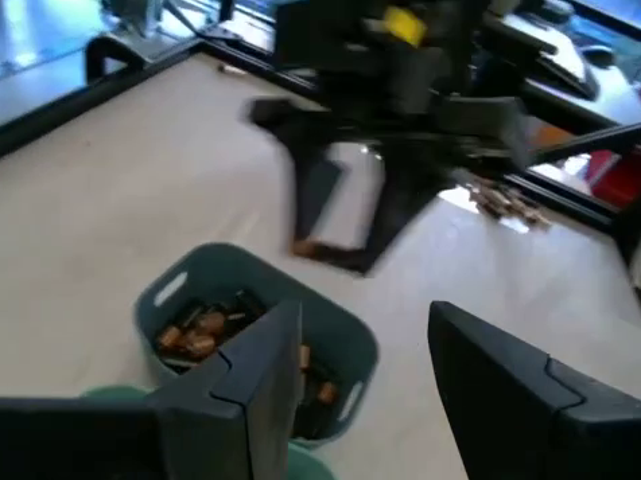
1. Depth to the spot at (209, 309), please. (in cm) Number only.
32.7
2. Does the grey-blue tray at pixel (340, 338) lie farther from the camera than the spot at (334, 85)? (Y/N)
Y
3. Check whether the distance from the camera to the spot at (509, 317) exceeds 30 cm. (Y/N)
Y
